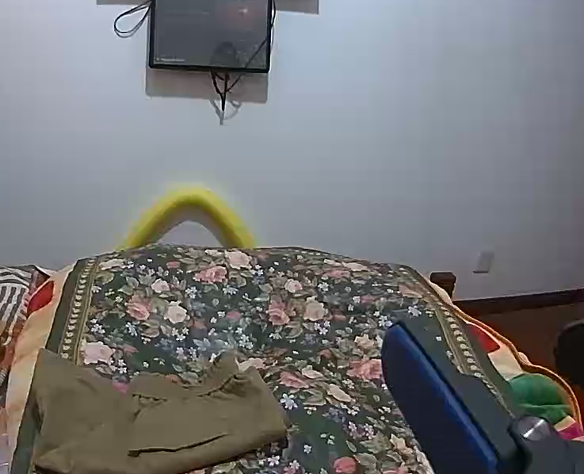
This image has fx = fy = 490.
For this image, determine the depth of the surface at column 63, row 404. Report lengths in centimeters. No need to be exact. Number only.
53

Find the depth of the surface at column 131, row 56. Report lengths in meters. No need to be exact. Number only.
1.50

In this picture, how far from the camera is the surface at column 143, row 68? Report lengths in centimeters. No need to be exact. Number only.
152

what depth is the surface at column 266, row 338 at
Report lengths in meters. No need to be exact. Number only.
0.87

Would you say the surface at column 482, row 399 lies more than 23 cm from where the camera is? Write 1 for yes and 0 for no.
0

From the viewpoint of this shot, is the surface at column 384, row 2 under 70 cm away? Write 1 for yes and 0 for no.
0

